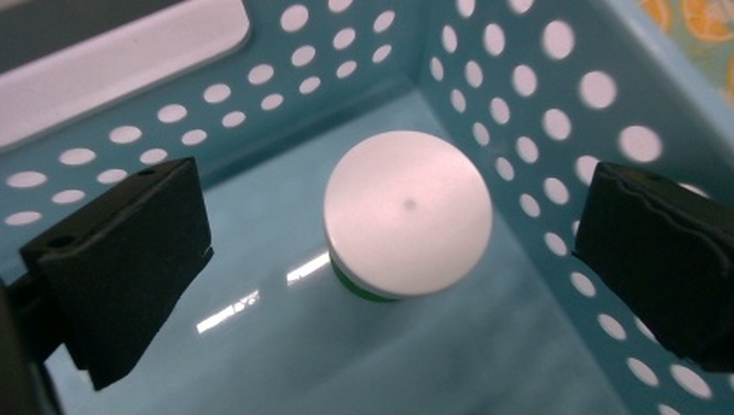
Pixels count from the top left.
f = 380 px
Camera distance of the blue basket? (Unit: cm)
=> 10.4 cm
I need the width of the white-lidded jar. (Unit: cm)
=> 3.9 cm
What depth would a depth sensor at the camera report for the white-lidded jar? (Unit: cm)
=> 8.8 cm
